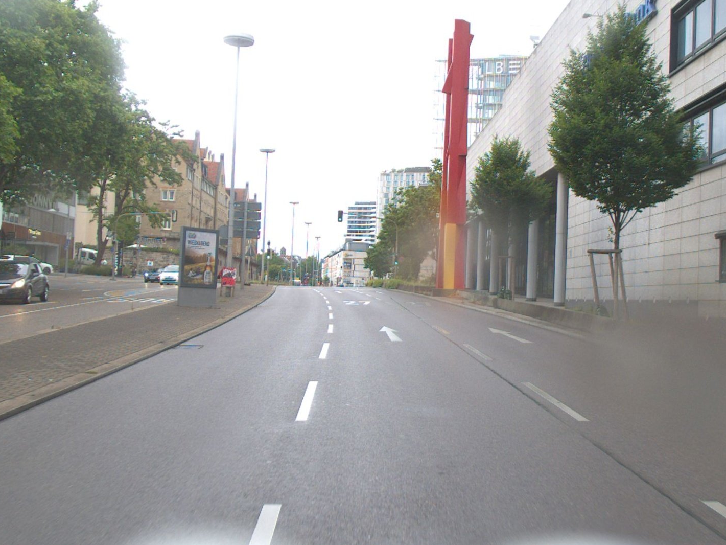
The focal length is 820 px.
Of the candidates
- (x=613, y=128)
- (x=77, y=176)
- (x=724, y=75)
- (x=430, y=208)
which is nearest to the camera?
(x=613, y=128)

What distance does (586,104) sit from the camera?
827 inches

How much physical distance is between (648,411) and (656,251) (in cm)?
2204

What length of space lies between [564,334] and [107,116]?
3340cm

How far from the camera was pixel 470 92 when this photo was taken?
167 feet

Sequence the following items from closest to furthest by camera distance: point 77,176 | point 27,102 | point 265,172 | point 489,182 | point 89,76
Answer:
point 489,182
point 27,102
point 89,76
point 77,176
point 265,172

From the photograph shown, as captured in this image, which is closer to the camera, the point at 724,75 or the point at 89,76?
the point at 724,75

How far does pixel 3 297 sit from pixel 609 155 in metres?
21.5

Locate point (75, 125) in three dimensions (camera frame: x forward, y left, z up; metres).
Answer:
(40.46, 13.83, 6.78)

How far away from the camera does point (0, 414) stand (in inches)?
329

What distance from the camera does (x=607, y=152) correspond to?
2038 cm

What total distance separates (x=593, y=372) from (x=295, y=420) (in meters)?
5.91

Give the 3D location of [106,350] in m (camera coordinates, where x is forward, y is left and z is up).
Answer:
(14.19, 4.33, -1.27)

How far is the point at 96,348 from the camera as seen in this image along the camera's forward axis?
14212 mm

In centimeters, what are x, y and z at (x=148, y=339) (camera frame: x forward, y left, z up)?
(1679, 429, -127)

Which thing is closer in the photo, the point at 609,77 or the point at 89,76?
the point at 609,77

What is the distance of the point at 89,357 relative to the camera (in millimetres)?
13242

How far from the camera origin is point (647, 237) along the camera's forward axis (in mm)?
30711

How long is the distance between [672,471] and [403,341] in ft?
39.1

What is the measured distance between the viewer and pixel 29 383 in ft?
33.7

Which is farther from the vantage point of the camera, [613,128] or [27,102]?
[27,102]

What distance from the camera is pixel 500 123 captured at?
6406cm

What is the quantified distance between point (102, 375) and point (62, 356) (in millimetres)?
1793
